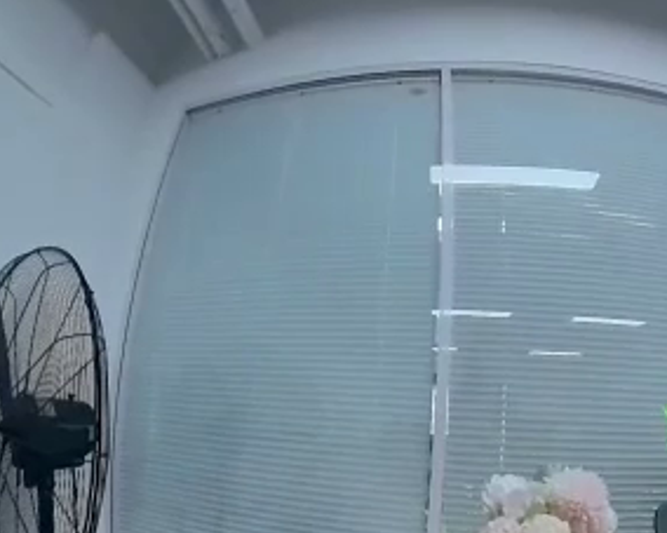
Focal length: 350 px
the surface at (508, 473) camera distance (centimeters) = 72
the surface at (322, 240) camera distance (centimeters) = 116
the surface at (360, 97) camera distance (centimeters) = 140
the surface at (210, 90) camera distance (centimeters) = 167
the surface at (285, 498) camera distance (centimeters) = 85
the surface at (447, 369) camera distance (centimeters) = 88
